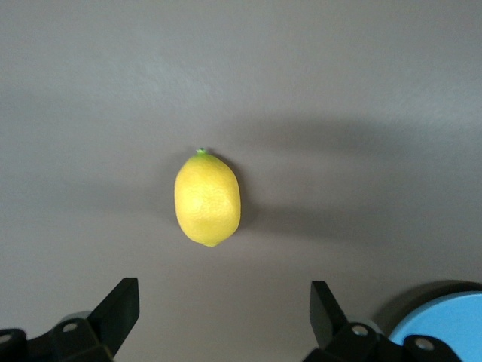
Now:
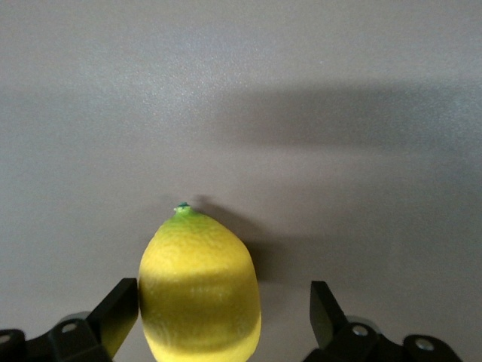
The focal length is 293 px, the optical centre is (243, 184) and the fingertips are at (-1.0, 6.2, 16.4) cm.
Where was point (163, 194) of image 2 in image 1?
[187, 145]
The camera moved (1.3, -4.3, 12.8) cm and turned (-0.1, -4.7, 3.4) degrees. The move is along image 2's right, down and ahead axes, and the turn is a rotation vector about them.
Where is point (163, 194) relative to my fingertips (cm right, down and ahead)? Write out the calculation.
In image 1: (187, 145)
Lens distortion: small
Corrected for the turn = (187, 145) rotated by (0.1, 4.7, -3.4) degrees = (209, 148)
Shift in x = 209 - 163 = 46 px
Pixels from centre = 209 - 243 = -34 px
Depth = (focal length * move right - pixels from centre * move ahead) / shift = (293 * 1.3 - (-34) * 12.8) / 46 = (380.9 - (-435.2)) / 46 = 816.1 / 46 = 17.7 cm
Right of the camera = (x - centre x) * depth / focal length = (163 - 243) * 17.7 / 293 = -4.8 cm
Down from the camera = (y - centre y) * depth / focal length = (194 - 184) * 17.7 / 293 = 0.6 cm
Offset = (right, down, depth) - fingertips = (-4.8, 0.6, 17.7) - (-1.0, 6.2, 16.4) = (-3.8, -5.6, 1.3) cm
Would closing now pinch that exact spot? no
